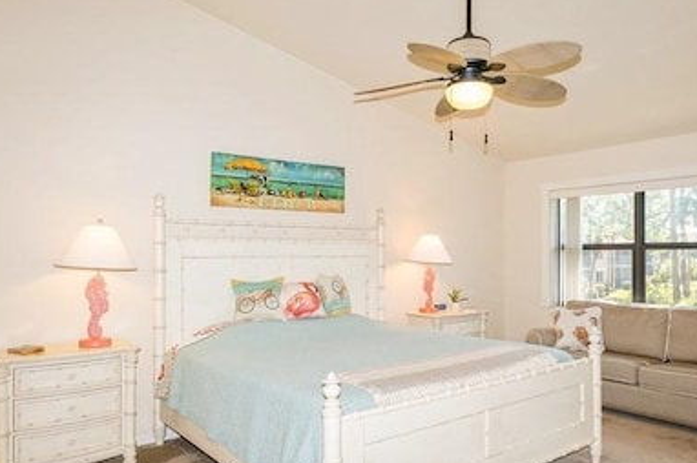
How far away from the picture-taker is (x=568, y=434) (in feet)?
10.3

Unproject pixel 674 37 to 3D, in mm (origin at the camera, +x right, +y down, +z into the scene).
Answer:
(2097, -1245, 3437)

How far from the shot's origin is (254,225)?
4.44m

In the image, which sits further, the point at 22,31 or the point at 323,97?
the point at 323,97

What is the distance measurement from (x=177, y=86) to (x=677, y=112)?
4015mm

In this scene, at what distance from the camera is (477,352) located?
10.4ft

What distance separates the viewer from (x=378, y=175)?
5.25 meters

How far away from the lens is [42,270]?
361cm

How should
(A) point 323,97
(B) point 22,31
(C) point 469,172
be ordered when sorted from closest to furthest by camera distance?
(B) point 22,31, (A) point 323,97, (C) point 469,172

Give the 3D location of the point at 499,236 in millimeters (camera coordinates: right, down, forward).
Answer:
(1786, 61, 6375)

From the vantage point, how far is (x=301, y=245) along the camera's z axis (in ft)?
15.3

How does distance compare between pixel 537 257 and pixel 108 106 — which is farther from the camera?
pixel 537 257

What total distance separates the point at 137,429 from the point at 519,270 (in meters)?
4.29

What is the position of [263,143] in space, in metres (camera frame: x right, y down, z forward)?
(-0.68, -0.71, 4.55)

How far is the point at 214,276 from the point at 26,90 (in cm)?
169

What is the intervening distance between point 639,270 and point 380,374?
3926mm

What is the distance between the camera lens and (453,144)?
19.4 ft

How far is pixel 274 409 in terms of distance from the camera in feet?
8.35

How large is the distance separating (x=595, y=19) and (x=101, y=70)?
129 inches

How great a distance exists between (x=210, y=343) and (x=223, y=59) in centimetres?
221

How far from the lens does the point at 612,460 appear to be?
338 cm

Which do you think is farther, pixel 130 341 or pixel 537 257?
pixel 537 257

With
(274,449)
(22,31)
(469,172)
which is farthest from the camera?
(469,172)
